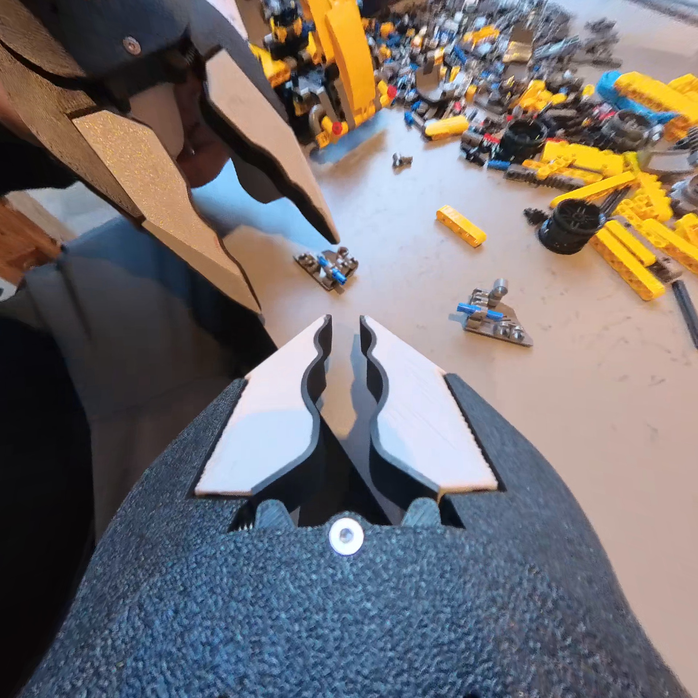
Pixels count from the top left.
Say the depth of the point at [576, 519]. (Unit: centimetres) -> 5.8 centimetres
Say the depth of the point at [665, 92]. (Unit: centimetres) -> 24.3 centimetres
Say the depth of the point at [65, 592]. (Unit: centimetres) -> 17.3 centimetres
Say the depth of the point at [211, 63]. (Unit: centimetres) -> 13.7 centimetres
